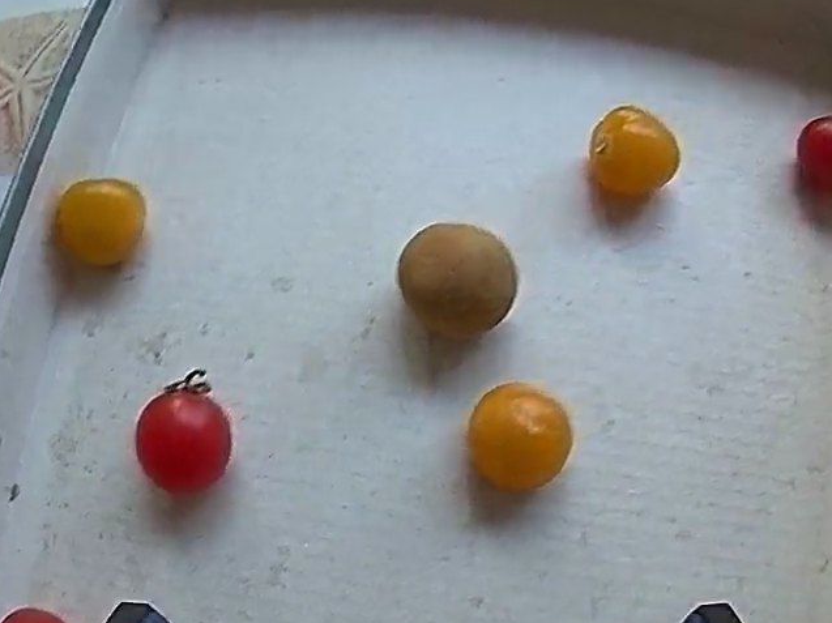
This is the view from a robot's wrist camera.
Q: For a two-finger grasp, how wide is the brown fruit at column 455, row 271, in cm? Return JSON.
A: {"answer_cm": 2.4}
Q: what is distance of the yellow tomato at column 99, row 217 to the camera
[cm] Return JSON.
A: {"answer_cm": 17.5}
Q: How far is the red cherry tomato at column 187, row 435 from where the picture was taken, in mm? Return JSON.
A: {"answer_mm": 158}
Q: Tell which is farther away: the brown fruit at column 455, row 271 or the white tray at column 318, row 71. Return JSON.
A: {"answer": "white tray"}
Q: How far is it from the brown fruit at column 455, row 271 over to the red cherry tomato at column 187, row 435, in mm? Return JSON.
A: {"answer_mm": 64}
